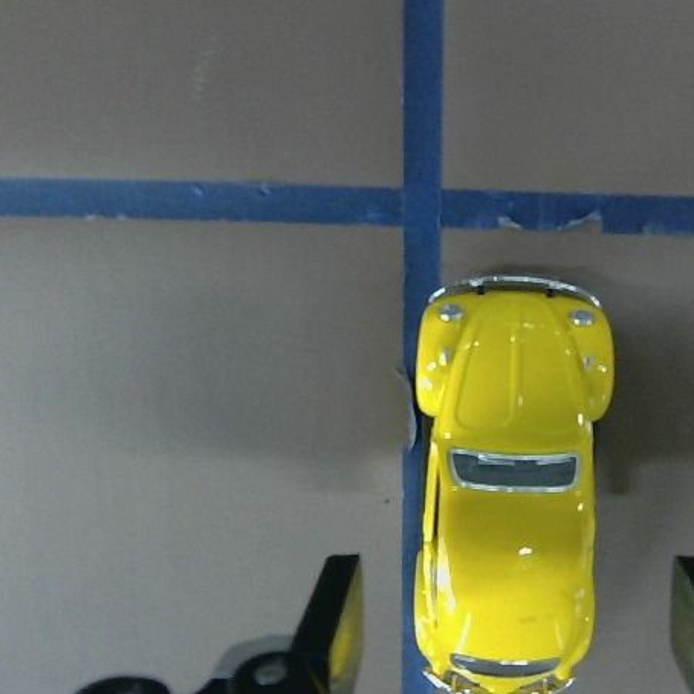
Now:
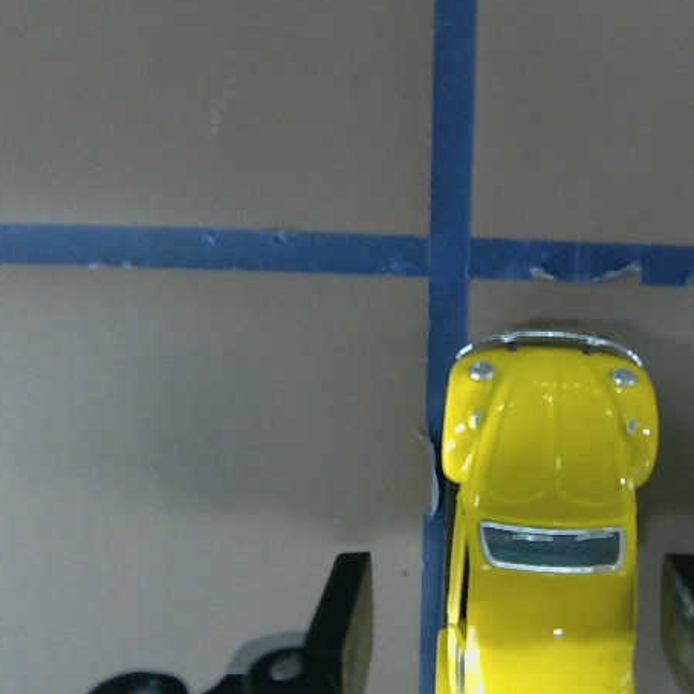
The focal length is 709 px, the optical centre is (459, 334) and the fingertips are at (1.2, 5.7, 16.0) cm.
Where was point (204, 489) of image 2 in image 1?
[200, 428]
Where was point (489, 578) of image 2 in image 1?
[458, 497]
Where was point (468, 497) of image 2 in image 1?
[440, 428]
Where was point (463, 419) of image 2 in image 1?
[435, 357]
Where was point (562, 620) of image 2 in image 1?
[523, 535]
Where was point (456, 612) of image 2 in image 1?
[430, 530]
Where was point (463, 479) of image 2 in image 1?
[436, 412]
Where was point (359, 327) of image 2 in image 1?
[340, 274]
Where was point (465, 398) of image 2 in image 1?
[435, 338]
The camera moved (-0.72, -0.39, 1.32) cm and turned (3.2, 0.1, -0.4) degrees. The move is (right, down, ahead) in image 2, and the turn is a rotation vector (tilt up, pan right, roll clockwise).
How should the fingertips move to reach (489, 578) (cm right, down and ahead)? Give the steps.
Same point in image 1: (458, 497)
Lens distortion: small
Without the rotation = (458, 497) rotated by (-3.2, -0.1, 0.4) degrees = (455, 539)
Disparity in y = 539 - 578 = -39 px
Pixels from centre = 539 - 334 = 205 px
Depth = (focal length · move down - pixels from centre · move ahead) / disparity = (709 · (-0.39) - 205 · 1.32) / (-39) = (-276.51 - 270.6) / (-39) = -547.11 / (-39) = 14.0 cm
Right of the camera = (x - centre x) · depth / focal length = (489 - 459) · 14.0 / 709 = 0.6 cm
Down from the camera = (y - centre y) · depth / focal length = (578 - 334) · 14.0 / 709 = 4.8 cm
Offset = (right, down, depth) - fingertips = (0.6, 4.8, 14.0) - (1.2, 5.7, 16.0) = (-0.6, -0.9, -2.0) cm
Is that point where the fingertips would close? maybe
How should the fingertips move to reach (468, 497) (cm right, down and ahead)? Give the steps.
Same point in image 1: (440, 428)
Lens distortion: small
Without the rotation = (440, 428) rotated by (-3.2, -0.1, 0.4) degrees = (438, 469)
Disparity in x = 438 - 468 = -30 px
Pixels from centre = 438 - 459 = -21 px
Depth = (focal length · move right - pixels from centre · move ahead) / disparity = (709 · (-0.72) - (-21) · 1.32) / (-30) = (-510.48 - (-27.72)) / (-30) = -482.76 / (-30) = 16.1 cm
Right of the camera = (x - centre x) · depth / focal length = (468 - 459) · 16.1 / 709 = 0.2 cm
Down from the camera = (y - centre y) · depth / focal length = (497 - 334) · 16.1 / 709 = 3.7 cm
Offset = (right, down, depth) - fingertips = (0.2, 3.7, 16.1) - (1.2, 5.7, 16.0) = (-1.0, -2.0, 0.1) cm
Is that point where the fingertips would close? no
